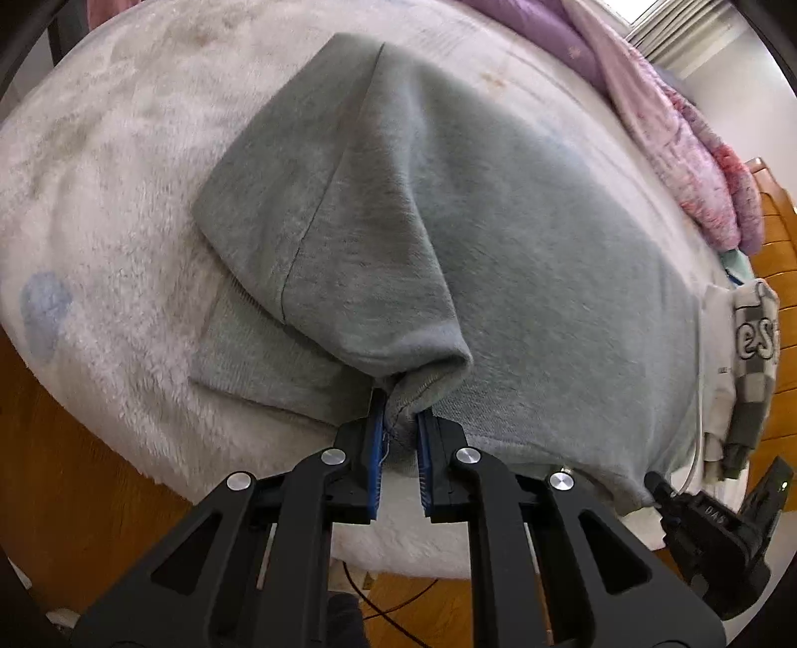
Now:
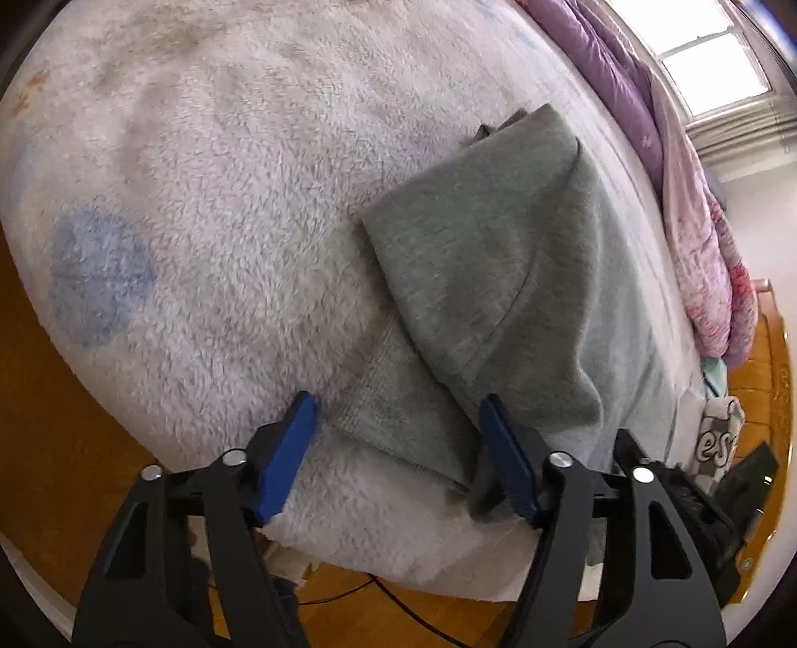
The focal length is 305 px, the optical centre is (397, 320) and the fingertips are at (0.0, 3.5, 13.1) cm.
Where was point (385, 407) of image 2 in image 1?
[229, 352]
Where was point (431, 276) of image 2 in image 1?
[247, 230]
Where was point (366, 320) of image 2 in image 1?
[215, 284]
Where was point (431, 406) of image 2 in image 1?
[282, 347]
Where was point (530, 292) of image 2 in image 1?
[336, 193]
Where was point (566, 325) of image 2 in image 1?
[387, 213]
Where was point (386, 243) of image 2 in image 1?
[207, 221]
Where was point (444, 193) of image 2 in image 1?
[240, 157]
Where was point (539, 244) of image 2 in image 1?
[346, 147]
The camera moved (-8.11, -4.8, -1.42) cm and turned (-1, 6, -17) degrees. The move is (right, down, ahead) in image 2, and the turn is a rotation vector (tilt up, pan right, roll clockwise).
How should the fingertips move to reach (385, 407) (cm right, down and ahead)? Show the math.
Same point in image 1: (229, 352)
Lens distortion: too large to triangulate
Estimated depth: about 12.7 cm
Right of the camera = (x - centre x) * depth / focal length = (385 - 397) * 12.7 / 305 = -0.5 cm
Down from the camera = (y - centre y) * depth / focal length = (407 - 320) * 12.7 / 305 = 3.6 cm
Offset = (right, down, depth) - fingertips = (-0.5, 3.6, 12.7) - (0.0, 3.5, 13.1) = (-0.5, 0.1, -0.4) cm
Is that point where the fingertips would close? yes
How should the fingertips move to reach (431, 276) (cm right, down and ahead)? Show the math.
Same point in image 1: (247, 230)
Lens distortion: too large to triangulate
Estimated depth: about 12.8 cm
Right of the camera = (x - centre x) * depth / focal length = (431 - 397) * 12.8 / 305 = 1.4 cm
Down from the camera = (y - centre y) * depth / focal length = (276 - 320) * 12.8 / 305 = -1.8 cm
Offset = (right, down, depth) - fingertips = (1.4, -1.8, 12.8) - (0.0, 3.5, 13.1) = (1.4, -5.3, -0.3) cm
Is that point where the fingertips would close? no
